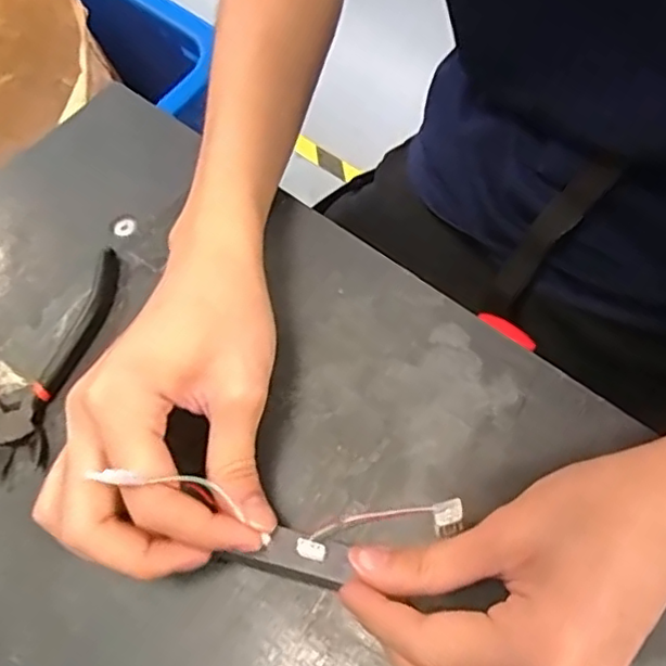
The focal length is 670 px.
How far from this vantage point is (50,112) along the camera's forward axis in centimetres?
106.6

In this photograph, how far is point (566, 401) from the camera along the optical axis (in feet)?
1.020

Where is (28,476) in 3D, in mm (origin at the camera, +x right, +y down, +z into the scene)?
(-142, 67, 344)

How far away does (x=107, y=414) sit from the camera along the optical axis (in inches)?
10.37

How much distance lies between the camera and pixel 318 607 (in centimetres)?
29.3

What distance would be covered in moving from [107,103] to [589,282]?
0.343m

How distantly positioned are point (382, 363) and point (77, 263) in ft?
0.621

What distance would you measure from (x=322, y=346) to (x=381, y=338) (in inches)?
1.19

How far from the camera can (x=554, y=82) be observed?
39.4 cm

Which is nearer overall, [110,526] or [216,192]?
[110,526]

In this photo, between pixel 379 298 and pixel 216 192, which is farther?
pixel 379 298

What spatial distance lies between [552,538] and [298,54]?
29.6 cm

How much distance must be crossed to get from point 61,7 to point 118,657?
77.5 cm

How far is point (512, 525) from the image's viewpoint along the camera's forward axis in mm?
247

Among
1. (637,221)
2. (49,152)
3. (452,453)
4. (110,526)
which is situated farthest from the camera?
(49,152)

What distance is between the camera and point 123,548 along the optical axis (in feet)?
0.906

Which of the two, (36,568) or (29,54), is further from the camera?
(29,54)

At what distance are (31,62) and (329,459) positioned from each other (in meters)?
0.894

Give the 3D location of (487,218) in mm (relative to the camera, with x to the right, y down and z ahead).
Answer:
(116, -86, 482)

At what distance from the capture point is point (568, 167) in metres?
0.421

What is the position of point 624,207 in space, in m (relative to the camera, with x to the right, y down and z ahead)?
(0.189, -0.081, 0.407)

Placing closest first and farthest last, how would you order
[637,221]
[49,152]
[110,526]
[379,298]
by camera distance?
[110,526] < [379,298] < [637,221] < [49,152]

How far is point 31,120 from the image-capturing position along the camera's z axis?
1051mm
